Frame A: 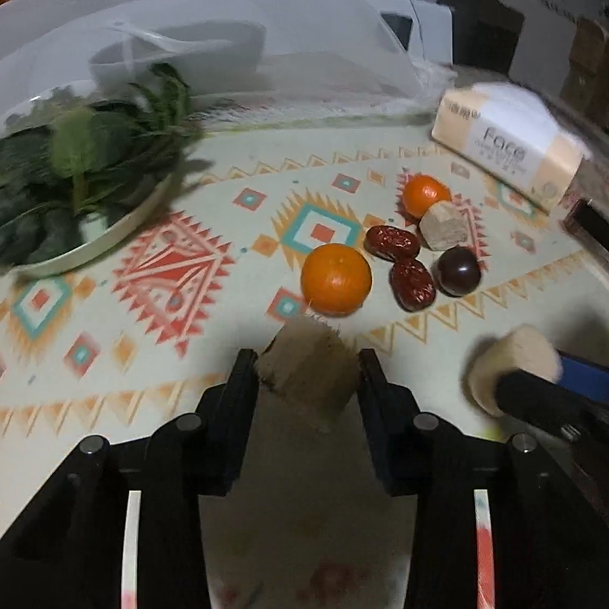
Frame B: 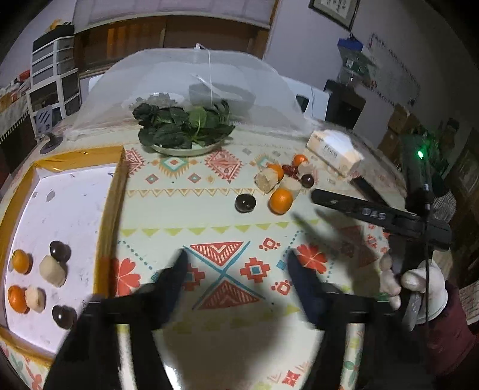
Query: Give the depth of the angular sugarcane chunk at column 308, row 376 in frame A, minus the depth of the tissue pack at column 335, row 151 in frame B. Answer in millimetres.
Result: -290 mm
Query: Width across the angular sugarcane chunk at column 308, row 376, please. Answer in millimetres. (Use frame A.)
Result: ~33 mm
